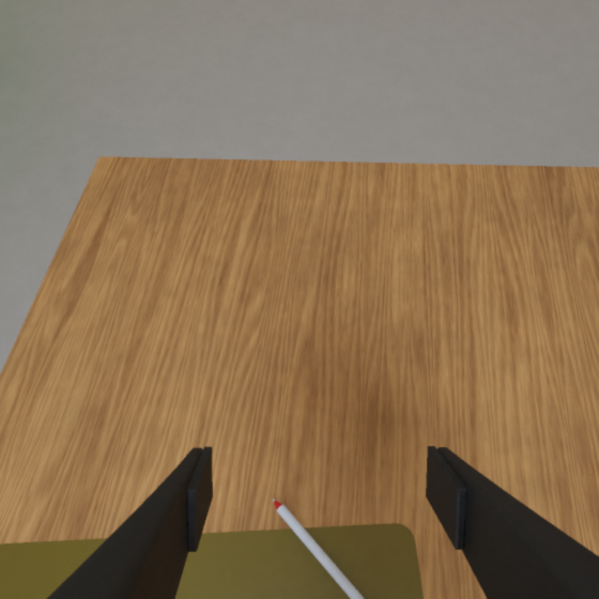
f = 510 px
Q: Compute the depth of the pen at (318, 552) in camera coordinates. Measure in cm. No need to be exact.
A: 39 centimeters
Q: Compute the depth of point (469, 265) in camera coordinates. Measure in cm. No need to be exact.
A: 53 centimeters
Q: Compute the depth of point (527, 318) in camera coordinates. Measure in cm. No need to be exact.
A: 49 centimeters
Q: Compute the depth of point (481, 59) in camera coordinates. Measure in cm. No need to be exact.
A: 195 centimeters
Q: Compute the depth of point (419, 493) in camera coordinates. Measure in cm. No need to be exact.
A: 41 centimeters
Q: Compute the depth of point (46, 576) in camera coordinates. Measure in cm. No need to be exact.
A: 40 centimeters
